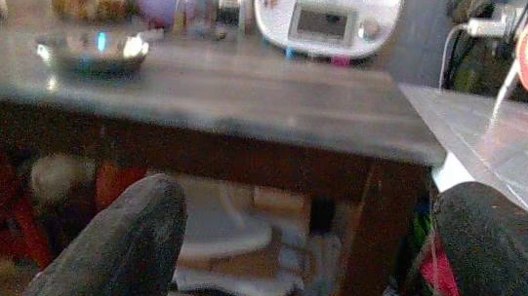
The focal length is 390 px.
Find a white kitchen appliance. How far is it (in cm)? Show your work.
Position in the image: (346, 22)
Opposite edges: (255, 2), (402, 2)
Apparent size = 402 − 255 = 147 px
True size ≈ 27.8 cm
Distance from the camera = focal length × true size / apparent size = 390 × 27.8 / 147 = 73.8 cm
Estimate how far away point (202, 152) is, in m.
0.441
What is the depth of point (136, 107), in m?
0.411
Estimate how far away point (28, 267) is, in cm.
104.5
